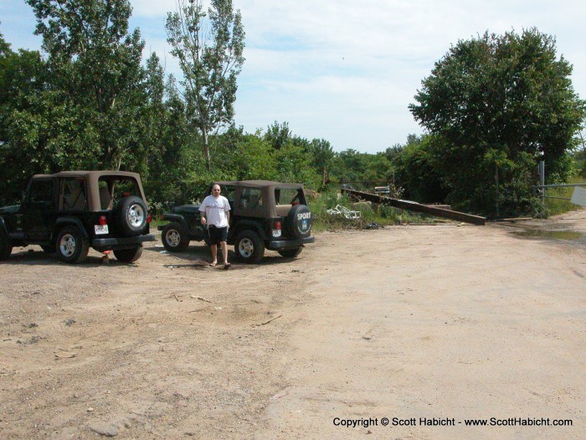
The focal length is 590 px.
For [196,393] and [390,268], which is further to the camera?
[390,268]

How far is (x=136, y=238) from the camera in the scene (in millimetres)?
11938

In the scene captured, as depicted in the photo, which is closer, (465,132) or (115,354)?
(115,354)

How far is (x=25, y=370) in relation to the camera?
561cm

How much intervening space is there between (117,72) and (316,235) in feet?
36.2

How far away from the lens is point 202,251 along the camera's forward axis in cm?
1446

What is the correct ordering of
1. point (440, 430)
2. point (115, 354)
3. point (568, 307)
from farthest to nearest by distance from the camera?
point (568, 307) → point (115, 354) → point (440, 430)

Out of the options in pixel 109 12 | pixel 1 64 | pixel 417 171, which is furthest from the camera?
pixel 417 171

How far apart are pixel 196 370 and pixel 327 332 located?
1.95 m

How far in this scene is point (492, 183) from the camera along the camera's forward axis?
23359mm

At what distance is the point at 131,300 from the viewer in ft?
28.5

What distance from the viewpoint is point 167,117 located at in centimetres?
2469

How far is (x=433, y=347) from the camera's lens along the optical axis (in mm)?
6367

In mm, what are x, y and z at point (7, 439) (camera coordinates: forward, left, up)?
(4199, 2025, -1558)

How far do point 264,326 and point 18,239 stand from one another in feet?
24.4

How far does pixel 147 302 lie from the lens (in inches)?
336

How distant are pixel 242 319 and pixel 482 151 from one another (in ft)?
59.6

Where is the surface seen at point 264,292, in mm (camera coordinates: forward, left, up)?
(9477, 463, -1168)

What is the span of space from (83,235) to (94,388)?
6.90 m

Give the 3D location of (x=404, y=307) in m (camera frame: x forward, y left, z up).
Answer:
(8.25, -1.56, -1.22)

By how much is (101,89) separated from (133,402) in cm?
2130

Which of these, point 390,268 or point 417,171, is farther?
point 417,171

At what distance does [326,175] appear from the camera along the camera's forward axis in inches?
1145
